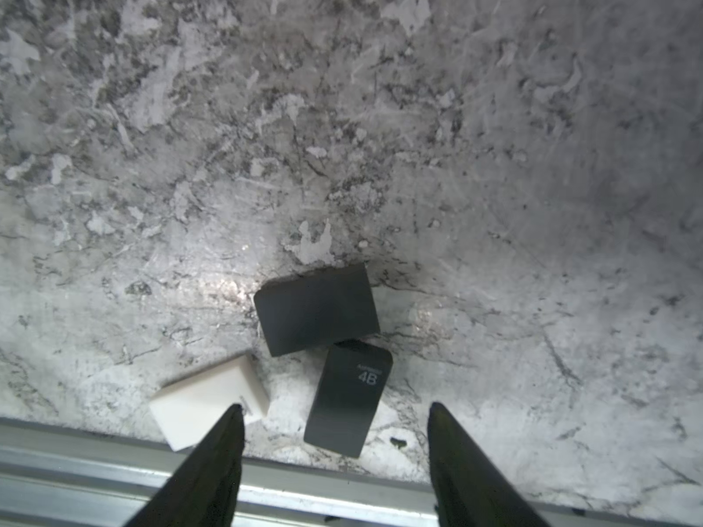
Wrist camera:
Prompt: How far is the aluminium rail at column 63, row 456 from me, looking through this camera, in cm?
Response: 13.9 centimetres

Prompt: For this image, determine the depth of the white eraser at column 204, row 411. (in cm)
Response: 12.2 centimetres

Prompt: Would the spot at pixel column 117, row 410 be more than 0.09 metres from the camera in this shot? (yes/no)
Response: yes

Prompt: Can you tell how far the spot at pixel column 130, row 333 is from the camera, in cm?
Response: 12.4 centimetres

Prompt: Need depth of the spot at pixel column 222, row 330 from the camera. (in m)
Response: 0.124 metres

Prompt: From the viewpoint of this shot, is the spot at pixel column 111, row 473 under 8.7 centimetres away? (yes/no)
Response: no

